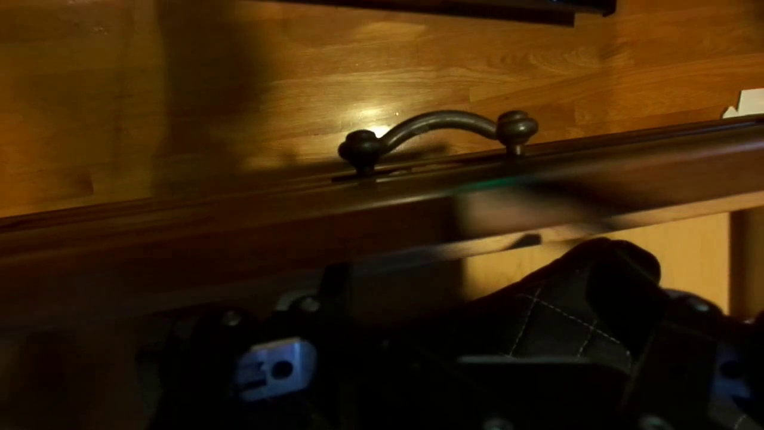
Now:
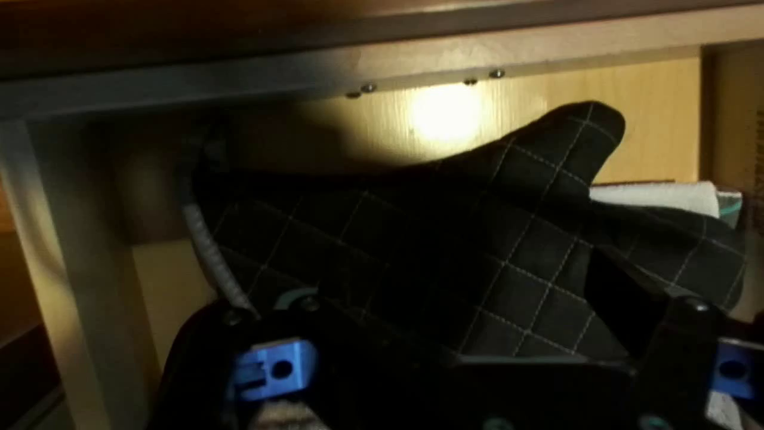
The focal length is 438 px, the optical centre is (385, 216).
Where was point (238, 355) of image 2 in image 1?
on the gripper
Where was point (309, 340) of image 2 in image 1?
on the gripper
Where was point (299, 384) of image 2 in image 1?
on the gripper
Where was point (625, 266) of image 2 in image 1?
on the gripper
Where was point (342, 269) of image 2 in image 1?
on the gripper
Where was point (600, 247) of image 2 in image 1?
on the gripper
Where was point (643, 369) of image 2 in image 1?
on the gripper
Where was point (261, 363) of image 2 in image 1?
on the gripper
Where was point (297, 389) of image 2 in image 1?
on the gripper
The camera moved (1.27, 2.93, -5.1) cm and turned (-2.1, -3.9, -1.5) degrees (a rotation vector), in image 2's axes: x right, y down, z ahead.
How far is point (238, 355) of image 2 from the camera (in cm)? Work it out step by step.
In image 1: it moves with the camera, so can't triangulate
Estimated depth ≈ 9.7 cm
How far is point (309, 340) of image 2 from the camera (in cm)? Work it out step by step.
In image 1: it moves with the camera, so can't triangulate
Estimated depth ≈ 10.9 cm
